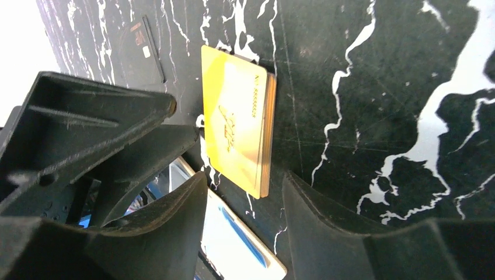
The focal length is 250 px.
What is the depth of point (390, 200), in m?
0.110
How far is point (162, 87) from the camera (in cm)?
22.9
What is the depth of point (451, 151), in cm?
8.6
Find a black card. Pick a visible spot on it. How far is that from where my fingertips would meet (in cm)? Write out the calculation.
Where the fingertips would meet: at (244, 175), depth ≈ 14.9 cm
Black card: at (143, 73), depth ≈ 24.6 cm
Ahead = object depth − fingertip depth = 24.6 − 14.9 = 9.7 cm
Right of the fingertips ≈ -10.0 cm
Down from the fingertips ≈ -8.7 cm
Total distance = √(ahead² + right² + down²) = √(9.7² + (-10.0)² + (-8.7)²) = 16.4 cm
